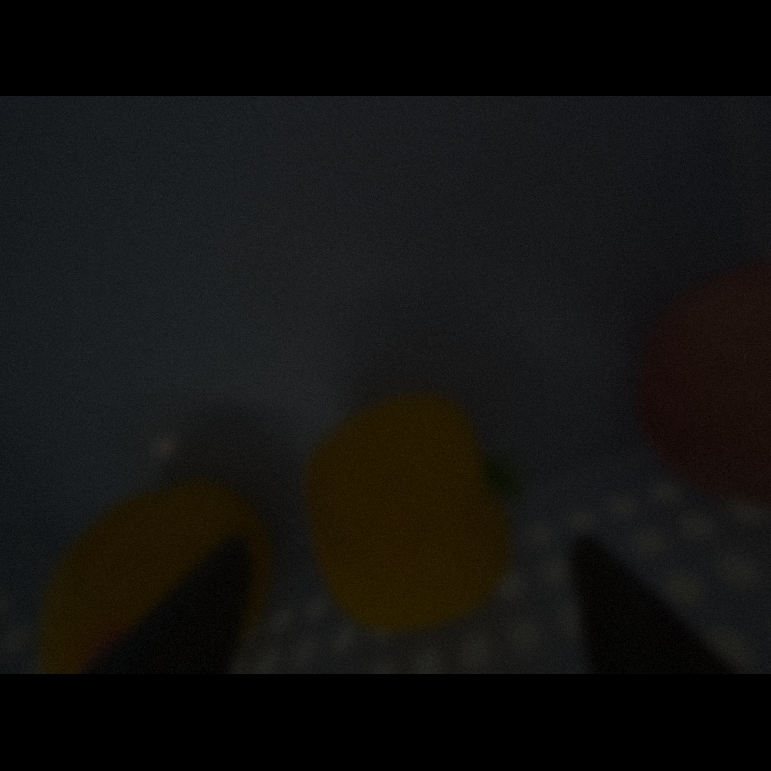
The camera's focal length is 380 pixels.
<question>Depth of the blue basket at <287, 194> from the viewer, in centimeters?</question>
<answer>The distance from the camera to the blue basket at <287, 194> is 12.5cm.</answer>
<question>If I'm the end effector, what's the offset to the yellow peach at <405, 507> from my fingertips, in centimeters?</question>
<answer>In gripper coordinates, the offset from the fingertips to the yellow peach at <405, 507> is 0.1cm left, 0.9cm up and 0.7cm forward.</answer>
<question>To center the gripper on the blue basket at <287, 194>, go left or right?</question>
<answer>Relative to the gripper, the blue basket at <287, 194> is on the left.</answer>
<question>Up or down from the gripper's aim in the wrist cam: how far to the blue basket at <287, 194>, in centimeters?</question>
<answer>The gripper's vertical error to the blue basket at <287, 194>, expressed in its own frame, is 7.3cm up.</answer>
